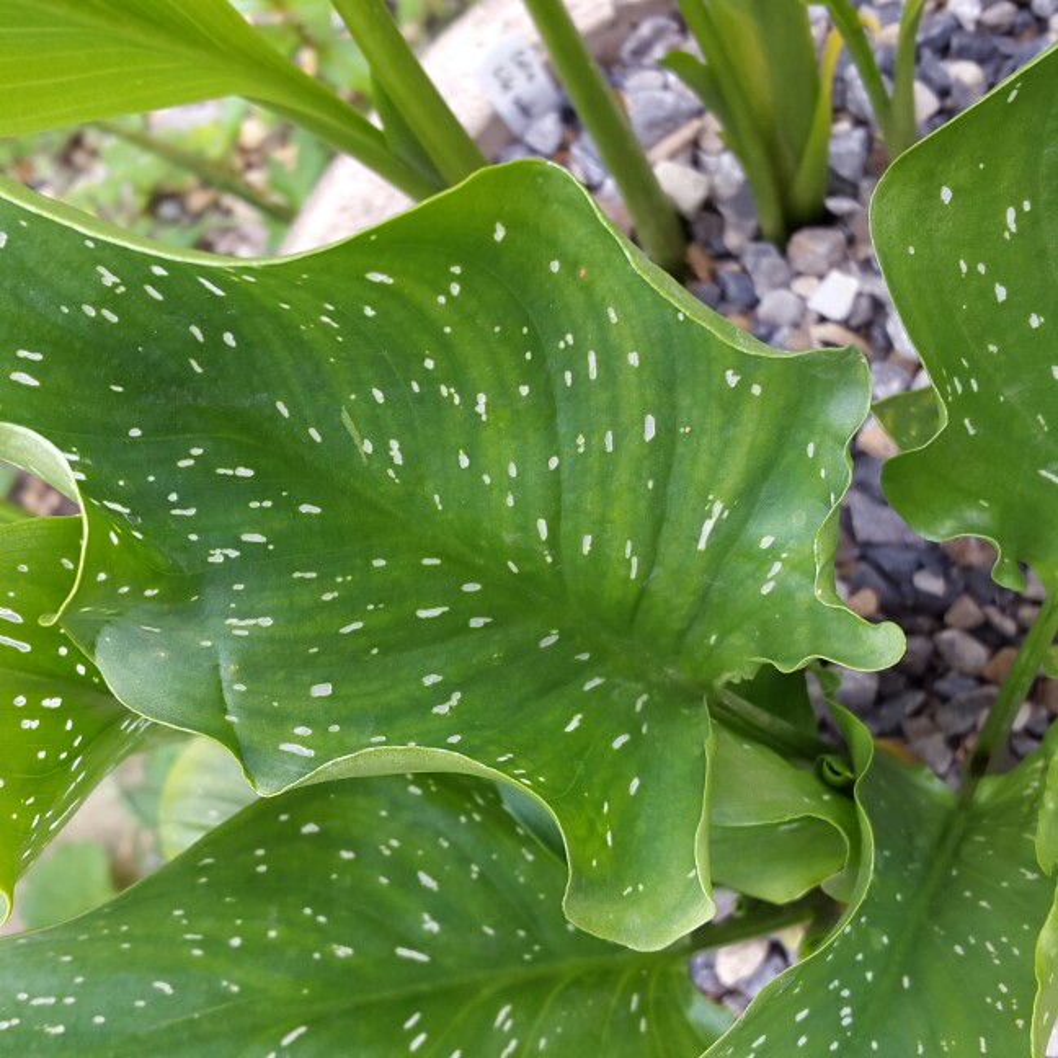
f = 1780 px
Am I right that the grey pebble at column 660, row 113 is wider than 3 cm?

No.

So which is further, the leaf stem at column 758, row 921 or the grey pebble at column 660, row 113?

grey pebble

I'd like the distance from the camera to the dark stone at column 877, row 521. (in centimeters)

49.5

Before the grasp: does the leaf stem at column 758, row 921 fit within a 2 cm grip aperture?

Yes.

